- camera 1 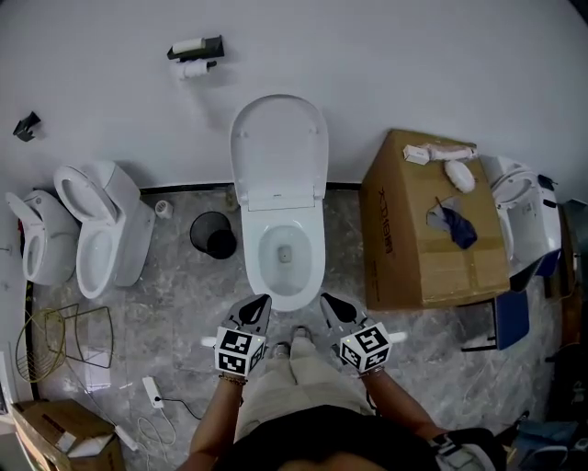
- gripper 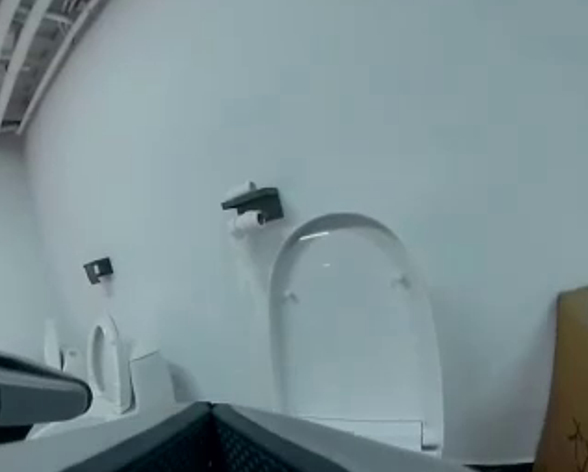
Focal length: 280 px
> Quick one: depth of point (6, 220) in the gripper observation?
around 1.629m
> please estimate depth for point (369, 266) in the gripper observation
around 0.639m
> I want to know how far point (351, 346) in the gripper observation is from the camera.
around 0.636m
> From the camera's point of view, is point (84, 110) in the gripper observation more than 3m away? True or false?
false
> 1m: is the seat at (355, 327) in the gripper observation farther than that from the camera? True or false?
false
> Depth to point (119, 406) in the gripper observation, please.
around 0.896m
